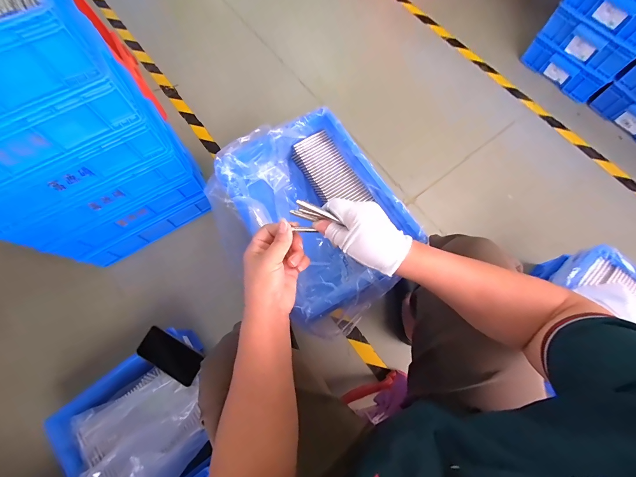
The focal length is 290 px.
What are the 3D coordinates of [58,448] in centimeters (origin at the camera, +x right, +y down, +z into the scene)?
(-55.9, 45.3, 61.7)

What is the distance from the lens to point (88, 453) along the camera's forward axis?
2.097ft

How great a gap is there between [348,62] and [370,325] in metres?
1.387

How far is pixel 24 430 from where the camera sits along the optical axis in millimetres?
975

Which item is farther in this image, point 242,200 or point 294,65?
point 294,65

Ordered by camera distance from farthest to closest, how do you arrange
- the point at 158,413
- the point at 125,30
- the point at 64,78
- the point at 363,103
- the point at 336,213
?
the point at 363,103, the point at 125,30, the point at 158,413, the point at 64,78, the point at 336,213

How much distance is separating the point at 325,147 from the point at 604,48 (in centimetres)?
97.7

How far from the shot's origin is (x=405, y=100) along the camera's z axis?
1.422m

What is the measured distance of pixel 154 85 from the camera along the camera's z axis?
3.533 ft

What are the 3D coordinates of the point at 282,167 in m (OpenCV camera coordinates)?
(-0.093, -0.185, 0.745)

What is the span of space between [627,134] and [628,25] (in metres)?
0.344

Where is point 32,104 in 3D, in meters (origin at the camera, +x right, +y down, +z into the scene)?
(-0.448, -0.209, 0.448)

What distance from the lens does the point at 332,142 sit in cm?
70.7

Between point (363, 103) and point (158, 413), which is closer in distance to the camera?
point (158, 413)

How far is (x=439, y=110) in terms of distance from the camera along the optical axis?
131.9 cm

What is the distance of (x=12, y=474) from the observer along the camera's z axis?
87.2 cm

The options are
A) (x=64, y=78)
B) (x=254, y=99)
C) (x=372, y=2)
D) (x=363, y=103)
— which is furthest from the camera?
(x=363, y=103)

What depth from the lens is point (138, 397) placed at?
0.662 meters

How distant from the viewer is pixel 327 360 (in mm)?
807

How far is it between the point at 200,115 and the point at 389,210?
2.639 feet

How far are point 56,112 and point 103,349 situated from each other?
58.7 centimetres

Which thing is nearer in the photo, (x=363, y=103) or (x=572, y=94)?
(x=572, y=94)

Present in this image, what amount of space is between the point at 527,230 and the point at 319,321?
0.956 m
